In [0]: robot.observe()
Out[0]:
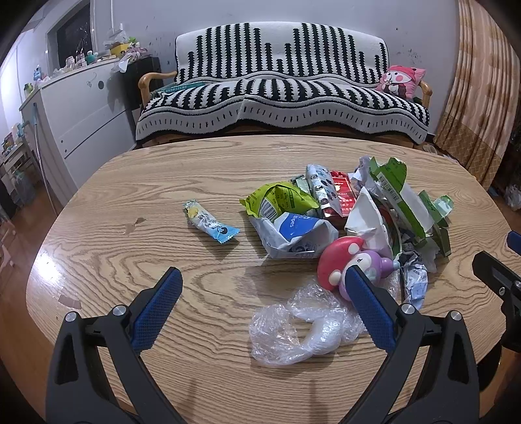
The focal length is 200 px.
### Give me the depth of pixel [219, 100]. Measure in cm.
80.9

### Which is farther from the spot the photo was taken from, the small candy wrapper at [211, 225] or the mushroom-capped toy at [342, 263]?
small candy wrapper

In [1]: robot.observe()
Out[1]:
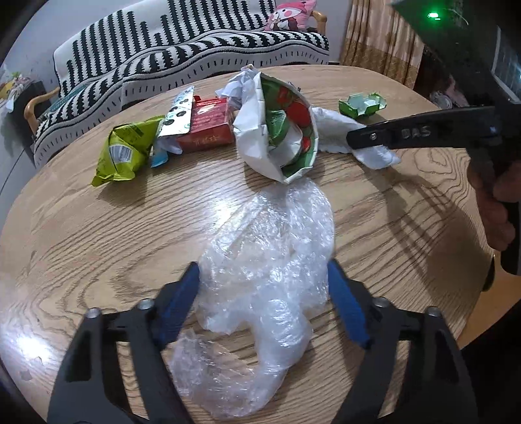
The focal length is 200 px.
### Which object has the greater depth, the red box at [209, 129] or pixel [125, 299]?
red box at [209, 129]

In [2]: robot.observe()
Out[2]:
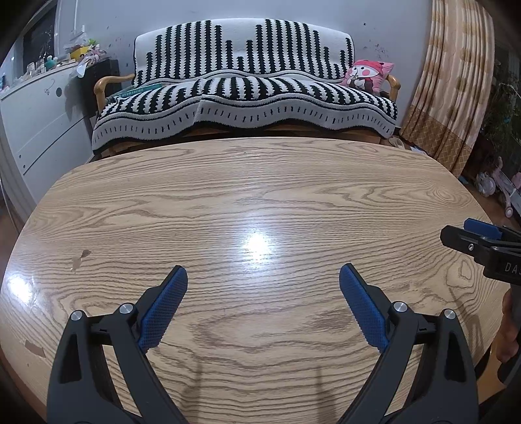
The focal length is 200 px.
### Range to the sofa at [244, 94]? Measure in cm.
74.7

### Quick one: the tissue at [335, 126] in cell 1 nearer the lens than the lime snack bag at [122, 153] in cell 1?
No

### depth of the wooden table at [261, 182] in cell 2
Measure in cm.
30.5

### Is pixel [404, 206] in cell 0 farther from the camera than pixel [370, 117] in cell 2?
No

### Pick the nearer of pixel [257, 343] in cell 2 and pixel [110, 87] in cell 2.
pixel [257, 343] in cell 2

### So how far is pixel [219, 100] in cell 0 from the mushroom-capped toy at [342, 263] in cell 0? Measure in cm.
88.6

